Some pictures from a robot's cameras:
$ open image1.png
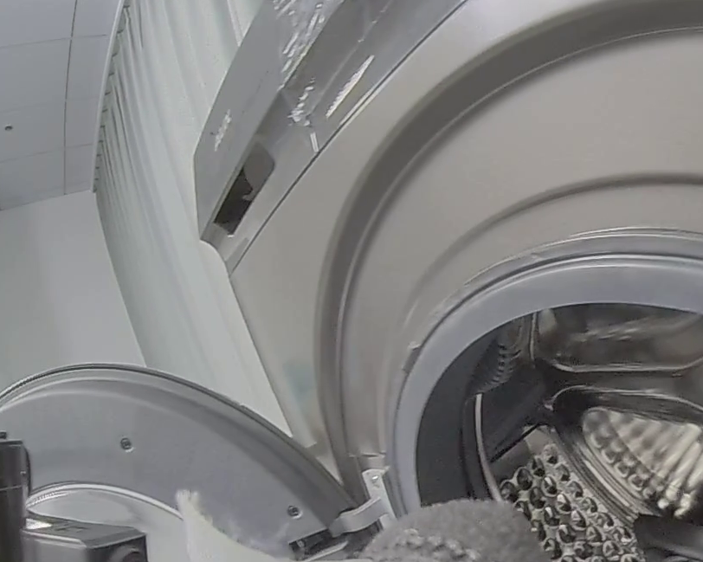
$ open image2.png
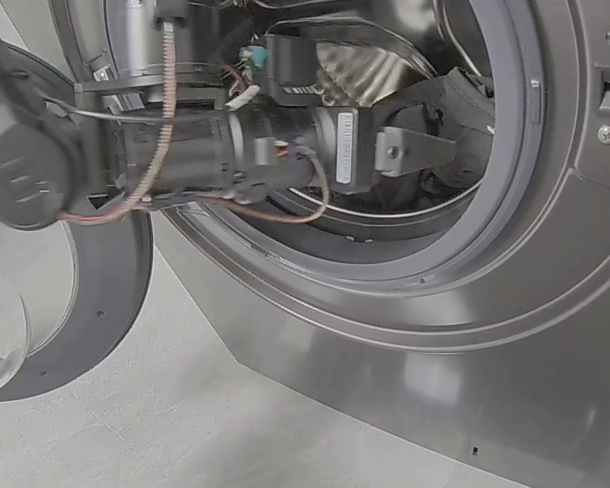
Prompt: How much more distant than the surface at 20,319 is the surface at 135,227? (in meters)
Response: Along the depth axis, the surface at 135,227 lies beyond the surface at 20,319 by 0.089m.

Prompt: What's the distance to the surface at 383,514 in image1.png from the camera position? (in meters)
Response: Judging by eye, the surface at 383,514 in image1.png is 0.302m from the camera.

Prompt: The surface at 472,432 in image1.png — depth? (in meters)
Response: The distance between the lens and the surface at 472,432 in image1.png is 0.297m.

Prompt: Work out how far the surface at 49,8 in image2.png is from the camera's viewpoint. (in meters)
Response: The range from the camera to the surface at 49,8 in image2.png is 0.292m.

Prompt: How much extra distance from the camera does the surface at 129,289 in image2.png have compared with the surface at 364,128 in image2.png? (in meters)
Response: With the surface at 364,128 in image2.png set to zero depth, the surface at 129,289 in image2.png sits at 0.170m.

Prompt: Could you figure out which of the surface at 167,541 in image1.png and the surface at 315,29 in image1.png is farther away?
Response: In terms of distance to the camera, between the surface at 167,541 in image1.png and the surface at 315,29 in image1.png the larger belongs to the surface at 167,541 in image1.png.

